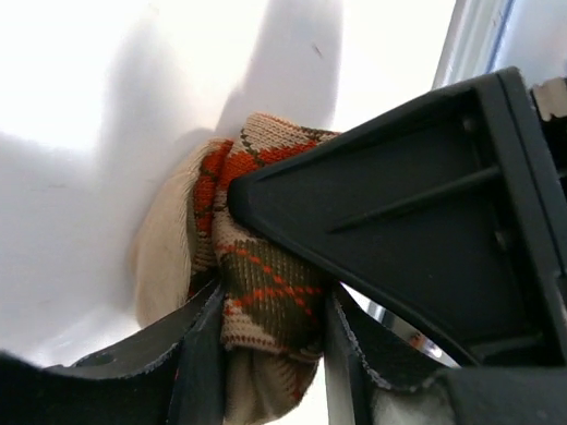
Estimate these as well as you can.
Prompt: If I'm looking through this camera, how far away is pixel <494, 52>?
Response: 31.0 centimetres

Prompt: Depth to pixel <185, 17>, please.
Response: 12.6 centimetres

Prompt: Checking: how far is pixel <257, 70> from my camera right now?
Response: 15.3 centimetres

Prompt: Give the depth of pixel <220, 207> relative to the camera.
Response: 13.5 centimetres

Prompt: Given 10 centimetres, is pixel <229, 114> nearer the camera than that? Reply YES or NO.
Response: NO

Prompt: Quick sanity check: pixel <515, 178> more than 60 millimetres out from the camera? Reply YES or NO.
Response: YES

